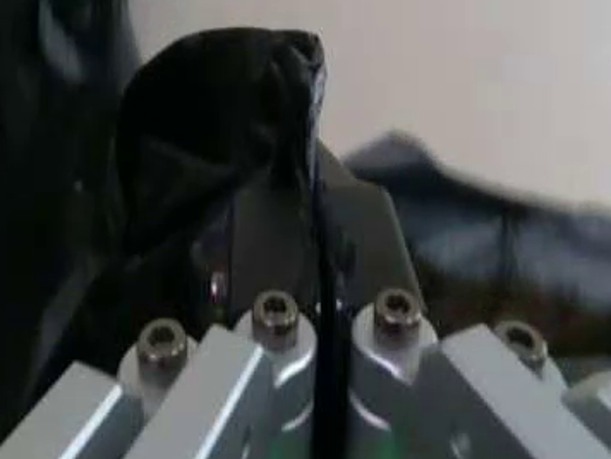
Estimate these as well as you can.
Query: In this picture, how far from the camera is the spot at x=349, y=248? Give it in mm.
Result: 108
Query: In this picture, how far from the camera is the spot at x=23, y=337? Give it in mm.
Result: 423
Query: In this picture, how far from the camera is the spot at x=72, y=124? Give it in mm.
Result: 400
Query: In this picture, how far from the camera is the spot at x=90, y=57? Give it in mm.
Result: 390
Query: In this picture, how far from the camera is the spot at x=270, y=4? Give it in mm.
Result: 506
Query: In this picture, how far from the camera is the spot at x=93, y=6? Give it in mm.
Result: 380
